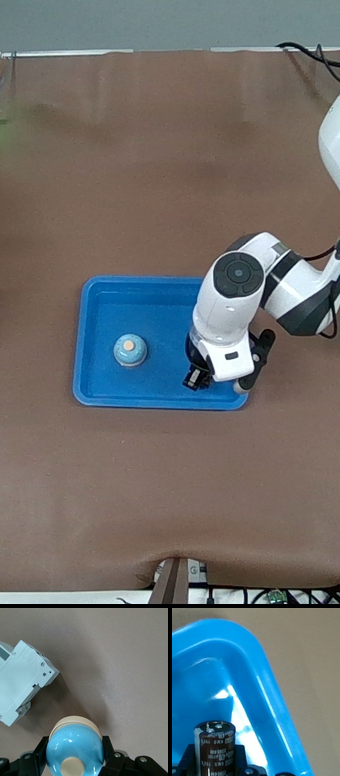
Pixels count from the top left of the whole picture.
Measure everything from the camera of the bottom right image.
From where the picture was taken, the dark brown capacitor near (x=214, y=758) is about 13 centimeters away.
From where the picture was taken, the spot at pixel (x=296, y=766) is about 16 centimeters away.
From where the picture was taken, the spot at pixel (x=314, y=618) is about 18 centimeters away.
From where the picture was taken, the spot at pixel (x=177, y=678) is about 14 centimeters away.
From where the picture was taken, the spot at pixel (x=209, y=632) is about 12 centimeters away.
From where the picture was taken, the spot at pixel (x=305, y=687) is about 19 centimeters away.
